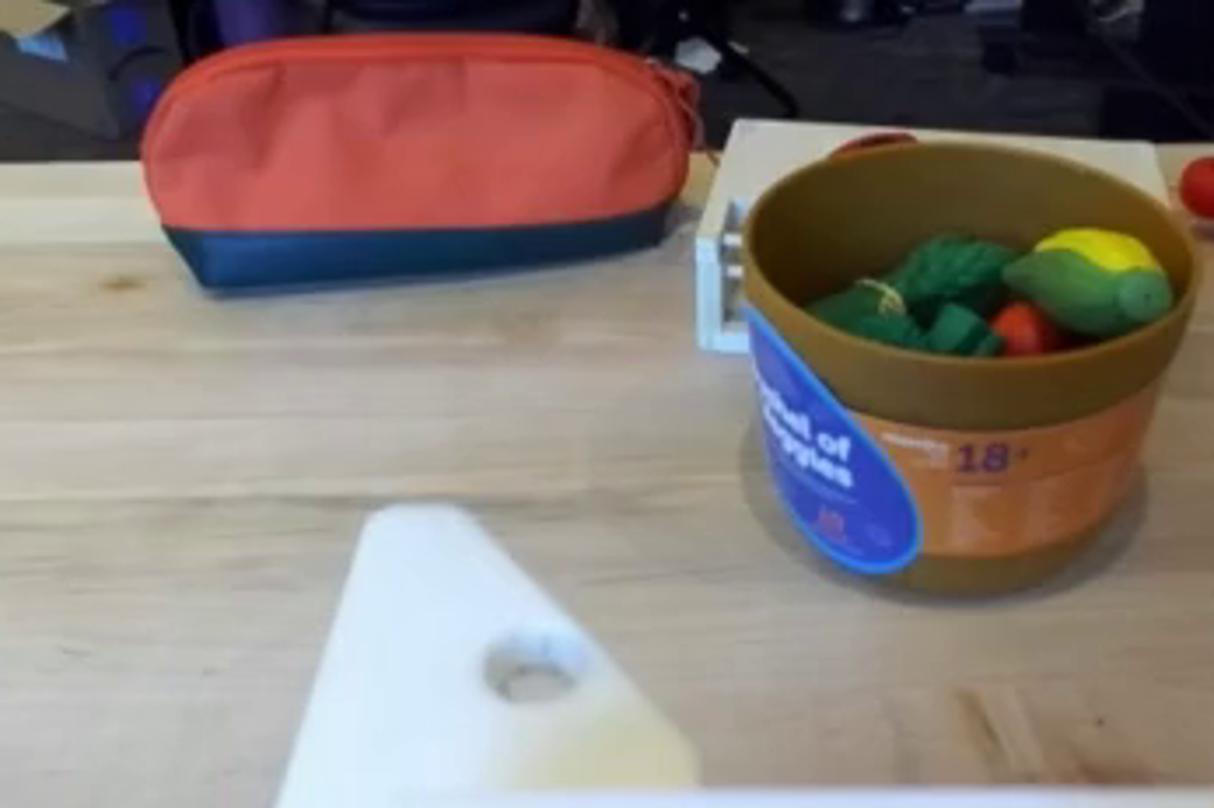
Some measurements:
From the image, the width of the bucket at x=953, y=459 is estimated at 4.6 inches.
